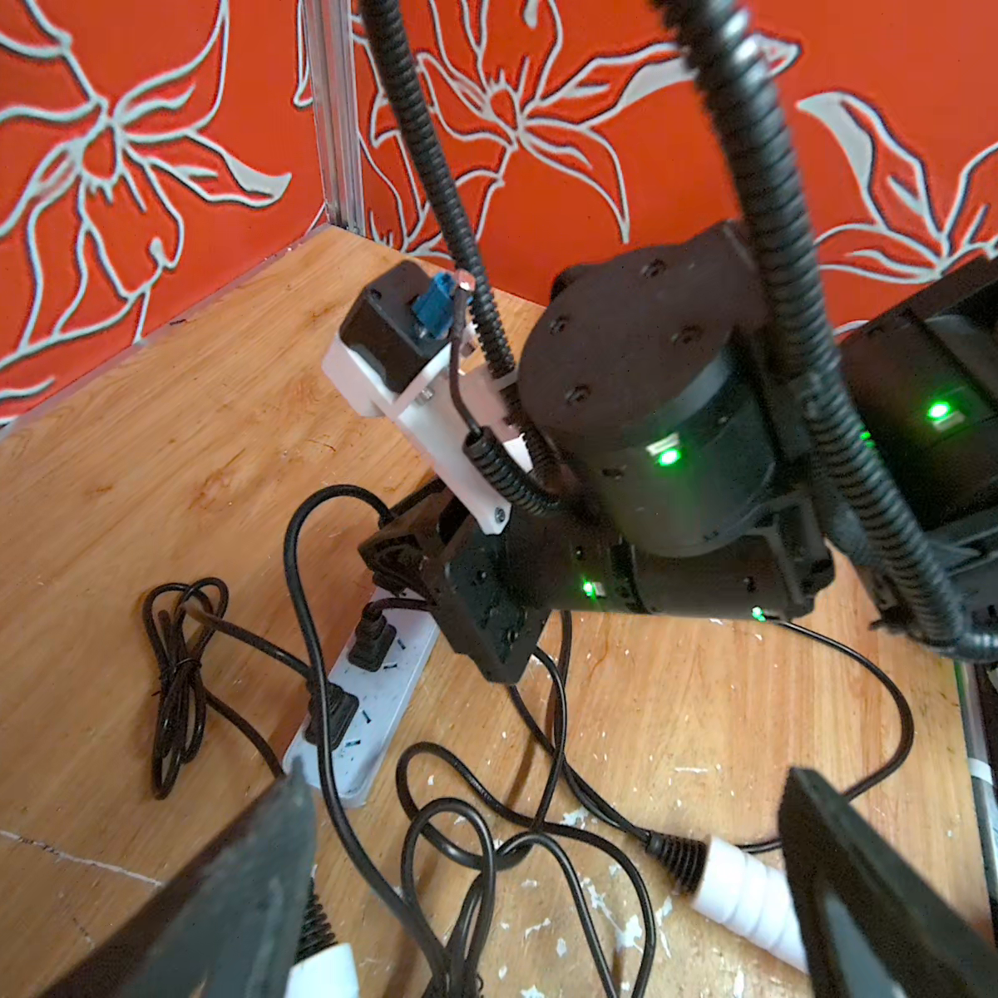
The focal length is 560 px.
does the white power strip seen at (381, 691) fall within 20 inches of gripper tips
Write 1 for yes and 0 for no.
1
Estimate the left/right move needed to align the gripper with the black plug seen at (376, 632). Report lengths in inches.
left: 3.6 inches
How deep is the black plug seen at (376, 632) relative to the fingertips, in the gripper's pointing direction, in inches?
roughly 7.0 inches
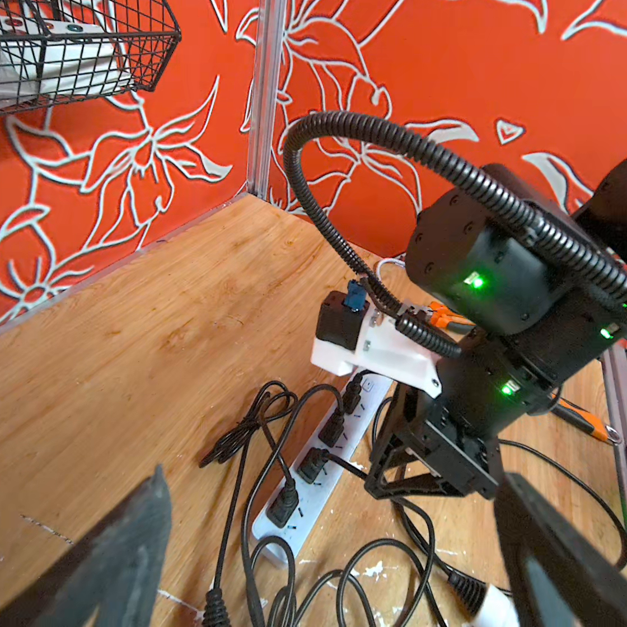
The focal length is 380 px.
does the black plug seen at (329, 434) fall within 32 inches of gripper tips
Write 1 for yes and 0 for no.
1
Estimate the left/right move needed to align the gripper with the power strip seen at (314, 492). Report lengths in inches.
left: 0.6 inches
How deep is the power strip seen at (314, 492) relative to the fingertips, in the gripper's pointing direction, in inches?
roughly 6.8 inches
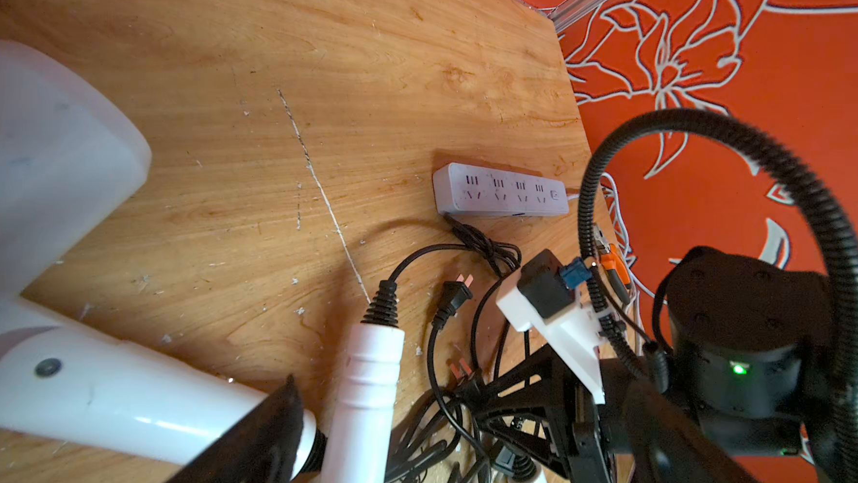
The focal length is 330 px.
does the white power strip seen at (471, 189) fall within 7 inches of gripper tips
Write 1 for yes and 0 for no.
0
